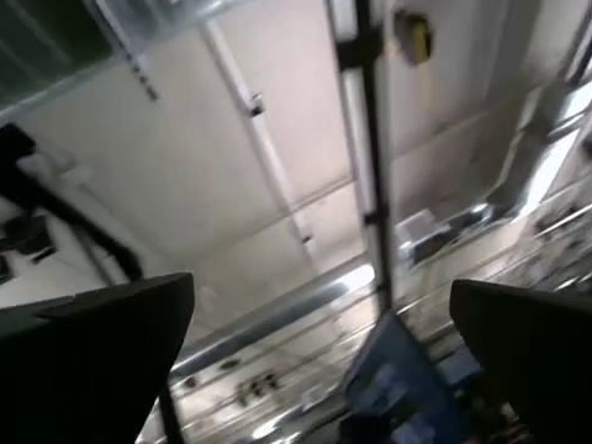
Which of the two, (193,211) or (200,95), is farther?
(193,211)

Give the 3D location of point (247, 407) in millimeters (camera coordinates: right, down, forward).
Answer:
(-639, 2430, 5218)

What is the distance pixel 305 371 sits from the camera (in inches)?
211.94

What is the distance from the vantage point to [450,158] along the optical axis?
3737mm

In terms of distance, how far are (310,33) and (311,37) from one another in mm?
25

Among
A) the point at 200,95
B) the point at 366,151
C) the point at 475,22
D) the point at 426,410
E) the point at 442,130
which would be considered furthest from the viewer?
the point at 442,130

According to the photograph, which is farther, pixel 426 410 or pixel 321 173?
pixel 321 173

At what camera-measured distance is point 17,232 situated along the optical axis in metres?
2.576

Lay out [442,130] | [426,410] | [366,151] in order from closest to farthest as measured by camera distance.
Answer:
1. [426,410]
2. [366,151]
3. [442,130]

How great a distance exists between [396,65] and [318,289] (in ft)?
8.254

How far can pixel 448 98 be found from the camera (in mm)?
3093

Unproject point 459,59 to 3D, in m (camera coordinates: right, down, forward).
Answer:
(1.156, -1.148, 2.844)

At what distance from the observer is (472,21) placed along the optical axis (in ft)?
8.629

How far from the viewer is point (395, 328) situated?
115.7 cm

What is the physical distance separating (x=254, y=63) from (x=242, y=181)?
0.922 m

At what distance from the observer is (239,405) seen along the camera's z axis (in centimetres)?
519.4

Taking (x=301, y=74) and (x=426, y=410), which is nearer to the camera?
(x=426, y=410)

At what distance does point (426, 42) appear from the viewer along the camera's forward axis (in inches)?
95.53

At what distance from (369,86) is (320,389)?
186.24 inches

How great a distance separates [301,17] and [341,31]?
2.487 ft

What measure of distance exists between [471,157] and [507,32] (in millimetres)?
1269

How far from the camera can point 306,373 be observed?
17.684 feet

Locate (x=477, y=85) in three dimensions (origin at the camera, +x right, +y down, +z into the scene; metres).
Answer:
(1.403, -1.051, 3.101)
